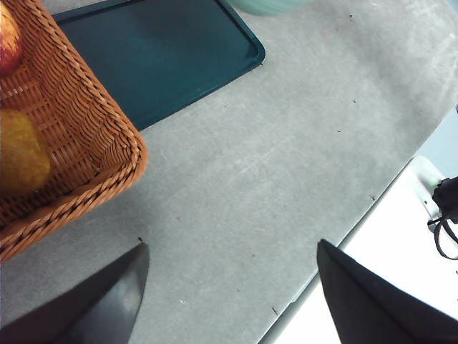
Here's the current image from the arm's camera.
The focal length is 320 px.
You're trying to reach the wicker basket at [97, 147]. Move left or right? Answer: left
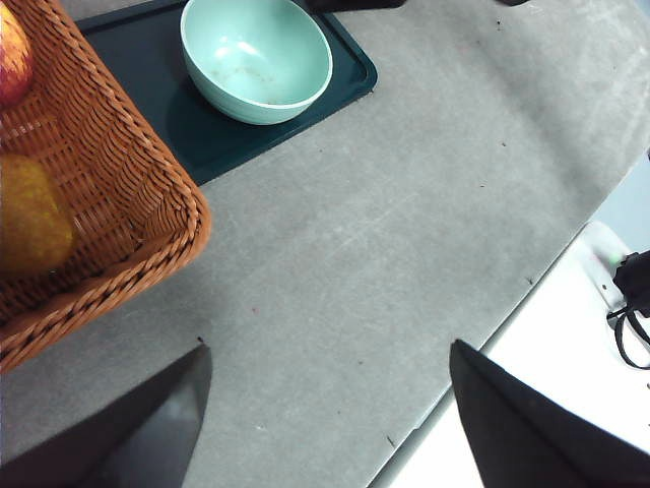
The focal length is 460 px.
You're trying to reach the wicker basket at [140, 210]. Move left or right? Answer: left
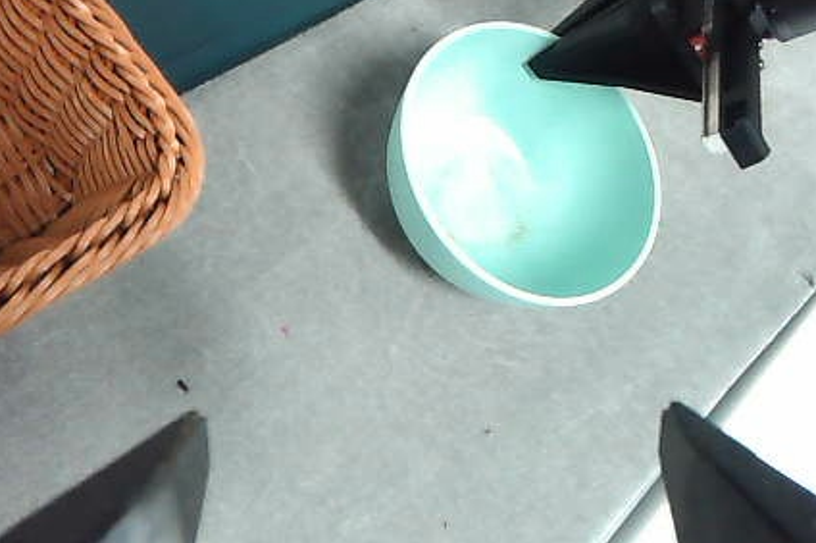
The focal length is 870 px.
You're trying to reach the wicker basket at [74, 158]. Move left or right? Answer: left
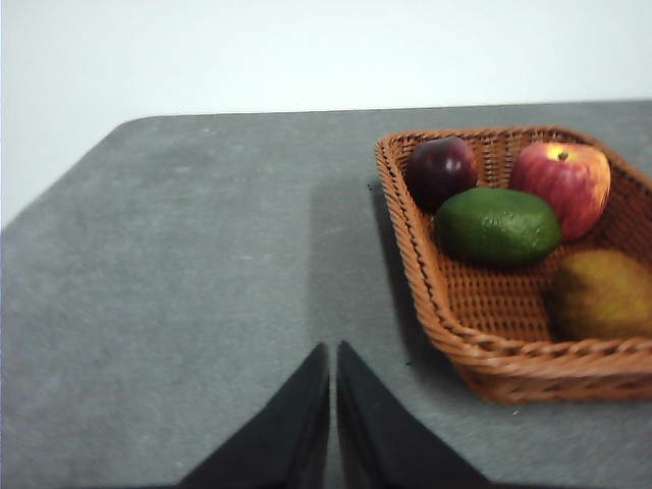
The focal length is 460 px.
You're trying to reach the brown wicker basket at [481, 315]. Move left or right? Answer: right
